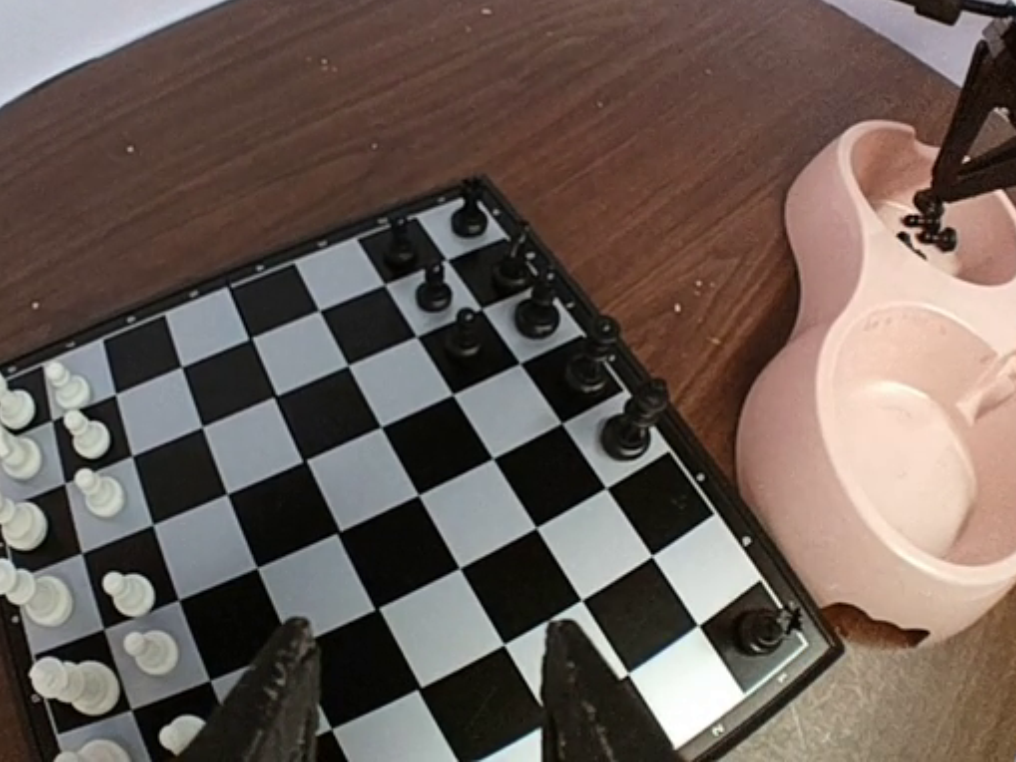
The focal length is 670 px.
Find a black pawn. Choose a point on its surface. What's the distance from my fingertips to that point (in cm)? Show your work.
Where the fingertips would meet: at (433, 651), depth ≈ 9.3 cm
Black pawn: at (537, 318), depth ≈ 27.8 cm
Forward = object depth − fingertip depth = 27.8 − 9.3 = 18.5 cm
Right of the fingertips ≈ 4.6 cm
Down from the fingertips ≈ -4.7 cm
Straight-line distance = √(forward² + right² + down²) = √(18.5² + 4.6² + (-4.7)²) = 19.6 cm
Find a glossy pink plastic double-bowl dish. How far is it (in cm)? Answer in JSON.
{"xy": [893, 443], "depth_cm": 25.5}
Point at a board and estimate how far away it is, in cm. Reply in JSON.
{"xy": [364, 483], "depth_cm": 24.3}
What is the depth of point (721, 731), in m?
0.184
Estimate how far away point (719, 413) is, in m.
0.278
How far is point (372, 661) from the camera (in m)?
0.203
